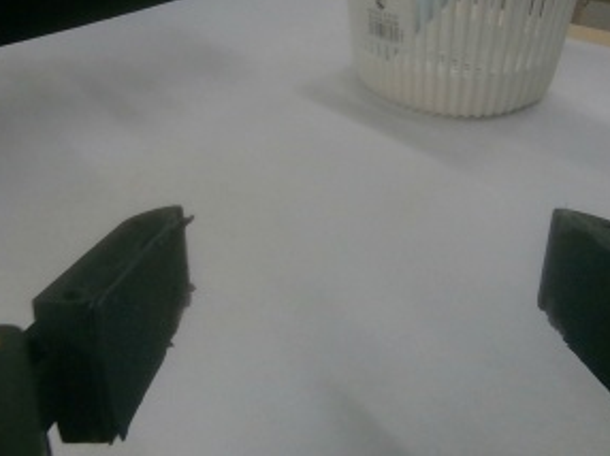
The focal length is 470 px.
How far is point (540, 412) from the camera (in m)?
0.15
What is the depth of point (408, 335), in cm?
18.1
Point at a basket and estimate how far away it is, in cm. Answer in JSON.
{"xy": [461, 33], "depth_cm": 26.9}
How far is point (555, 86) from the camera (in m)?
0.33
